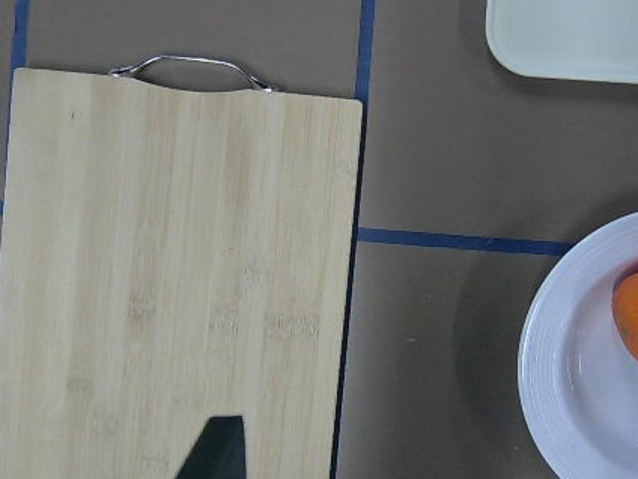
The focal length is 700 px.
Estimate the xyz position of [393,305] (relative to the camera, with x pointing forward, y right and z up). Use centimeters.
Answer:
(51.4, 5.5, -4.8)

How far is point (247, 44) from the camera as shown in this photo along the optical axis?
0.503 metres

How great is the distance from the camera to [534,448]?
1.695 ft

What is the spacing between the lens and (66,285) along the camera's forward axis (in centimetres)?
52.6

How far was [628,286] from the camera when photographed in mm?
469

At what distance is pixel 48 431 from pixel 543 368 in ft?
1.188

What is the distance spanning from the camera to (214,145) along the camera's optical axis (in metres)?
0.506

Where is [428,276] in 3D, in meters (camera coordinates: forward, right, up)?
(0.510, 0.080, -0.027)

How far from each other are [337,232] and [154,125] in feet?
0.498

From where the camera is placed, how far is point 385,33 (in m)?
0.493

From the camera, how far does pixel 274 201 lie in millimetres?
507

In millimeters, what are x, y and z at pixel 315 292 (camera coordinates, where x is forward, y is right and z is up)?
(512, -2, -39)

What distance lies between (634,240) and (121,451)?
15.73 inches

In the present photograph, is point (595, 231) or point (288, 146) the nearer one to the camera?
point (595, 231)

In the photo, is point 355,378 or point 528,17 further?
point 355,378

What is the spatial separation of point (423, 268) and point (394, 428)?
0.121m

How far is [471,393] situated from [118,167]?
0.306 m

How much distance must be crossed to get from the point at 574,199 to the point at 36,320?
1.316 ft

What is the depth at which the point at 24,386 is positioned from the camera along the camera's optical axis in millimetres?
537

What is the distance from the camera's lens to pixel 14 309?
20.92 inches

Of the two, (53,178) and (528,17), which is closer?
(528,17)
